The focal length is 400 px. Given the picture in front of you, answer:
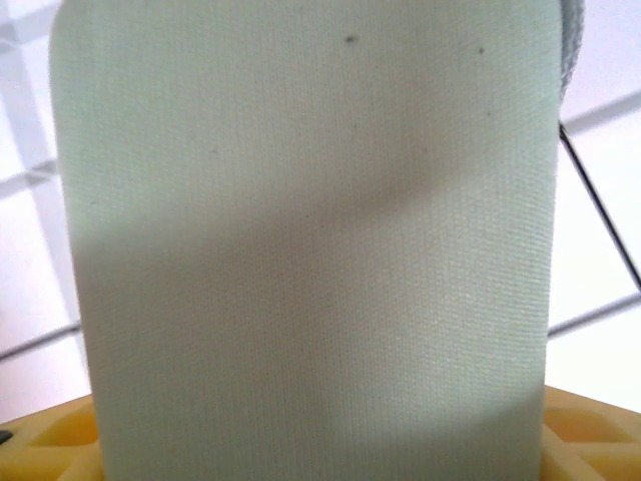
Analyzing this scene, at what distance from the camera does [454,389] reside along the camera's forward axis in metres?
0.055

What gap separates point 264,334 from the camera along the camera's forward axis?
5.4cm

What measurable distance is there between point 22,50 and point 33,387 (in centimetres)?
21.6

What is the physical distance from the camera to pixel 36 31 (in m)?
0.260

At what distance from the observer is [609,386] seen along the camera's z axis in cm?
20.4

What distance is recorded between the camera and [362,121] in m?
0.052

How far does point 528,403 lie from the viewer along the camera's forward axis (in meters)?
0.055

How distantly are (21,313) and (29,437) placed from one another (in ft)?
0.720

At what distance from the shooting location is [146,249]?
5.3 centimetres

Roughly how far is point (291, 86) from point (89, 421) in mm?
67

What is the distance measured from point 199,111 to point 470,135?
0.036 metres

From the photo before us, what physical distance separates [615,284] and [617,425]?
0.604ft

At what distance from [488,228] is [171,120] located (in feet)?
0.146

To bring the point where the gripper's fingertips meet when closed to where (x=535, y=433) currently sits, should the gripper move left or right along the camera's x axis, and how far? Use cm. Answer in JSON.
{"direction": "right", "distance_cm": 2.9}

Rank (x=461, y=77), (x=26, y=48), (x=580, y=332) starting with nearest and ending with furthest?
(x=461, y=77) → (x=580, y=332) → (x=26, y=48)

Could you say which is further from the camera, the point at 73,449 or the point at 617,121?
the point at 617,121

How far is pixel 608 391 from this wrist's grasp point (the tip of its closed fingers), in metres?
0.190

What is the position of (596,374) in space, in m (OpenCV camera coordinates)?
(0.145, 0.068, 0.205)

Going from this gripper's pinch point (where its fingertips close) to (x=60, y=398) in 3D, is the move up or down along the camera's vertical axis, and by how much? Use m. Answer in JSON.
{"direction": "down", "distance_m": 0.055}

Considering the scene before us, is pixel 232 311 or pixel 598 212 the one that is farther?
pixel 598 212

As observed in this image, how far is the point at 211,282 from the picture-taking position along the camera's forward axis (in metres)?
0.053

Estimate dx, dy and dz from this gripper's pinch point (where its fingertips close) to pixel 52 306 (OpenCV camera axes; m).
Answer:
(-0.163, 0.002, 0.142)

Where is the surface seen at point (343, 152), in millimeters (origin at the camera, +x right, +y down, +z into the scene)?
(3, -12, 52)

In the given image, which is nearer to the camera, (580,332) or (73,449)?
(73,449)

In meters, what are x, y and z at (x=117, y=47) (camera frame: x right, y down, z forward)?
(-0.026, -0.025, 0.051)

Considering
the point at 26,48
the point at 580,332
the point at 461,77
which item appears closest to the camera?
the point at 461,77

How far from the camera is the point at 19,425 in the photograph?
67mm
